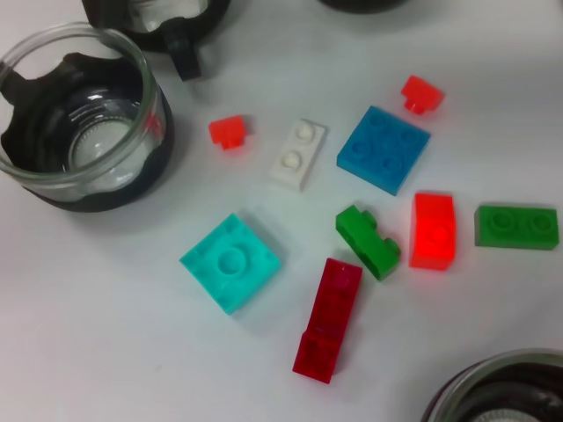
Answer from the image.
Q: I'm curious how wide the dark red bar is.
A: 0.015 metres.
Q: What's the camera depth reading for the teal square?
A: 0.228 metres.
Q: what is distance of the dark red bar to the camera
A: 0.215 metres.
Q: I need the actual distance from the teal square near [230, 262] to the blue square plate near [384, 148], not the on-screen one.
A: 0.085 metres.
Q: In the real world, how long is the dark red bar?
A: 0.048 metres.
